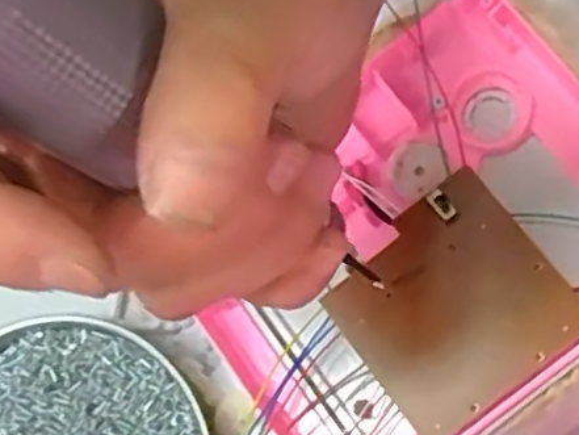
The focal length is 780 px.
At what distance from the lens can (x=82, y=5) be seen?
0.460 feet

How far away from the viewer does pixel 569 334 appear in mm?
252

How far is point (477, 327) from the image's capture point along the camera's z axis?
265mm

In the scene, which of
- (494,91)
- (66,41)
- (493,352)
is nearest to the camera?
(66,41)

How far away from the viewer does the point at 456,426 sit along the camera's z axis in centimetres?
25.7

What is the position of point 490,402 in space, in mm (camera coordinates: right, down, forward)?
(68, 63, 256)

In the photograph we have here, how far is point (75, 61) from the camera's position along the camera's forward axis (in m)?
0.14

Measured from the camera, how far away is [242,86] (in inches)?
5.57

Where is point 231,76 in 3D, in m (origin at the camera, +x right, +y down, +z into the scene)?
(-0.009, -0.023, 0.141)

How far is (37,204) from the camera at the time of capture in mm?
140

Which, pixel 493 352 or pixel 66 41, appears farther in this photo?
pixel 493 352

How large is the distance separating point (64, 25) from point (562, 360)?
185 millimetres

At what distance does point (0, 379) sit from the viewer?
0.35 m

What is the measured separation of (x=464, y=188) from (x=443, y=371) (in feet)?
0.22

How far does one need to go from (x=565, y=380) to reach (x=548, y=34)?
130 millimetres

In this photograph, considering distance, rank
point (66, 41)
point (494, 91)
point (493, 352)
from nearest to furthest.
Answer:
1. point (66, 41)
2. point (493, 352)
3. point (494, 91)

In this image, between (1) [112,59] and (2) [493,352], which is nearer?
(1) [112,59]

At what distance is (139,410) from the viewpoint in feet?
1.09

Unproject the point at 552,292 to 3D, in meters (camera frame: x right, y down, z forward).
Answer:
(0.091, 0.025, 0.259)

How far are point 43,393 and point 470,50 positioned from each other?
219mm

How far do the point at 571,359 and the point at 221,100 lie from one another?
6.51 inches

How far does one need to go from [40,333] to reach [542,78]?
226mm
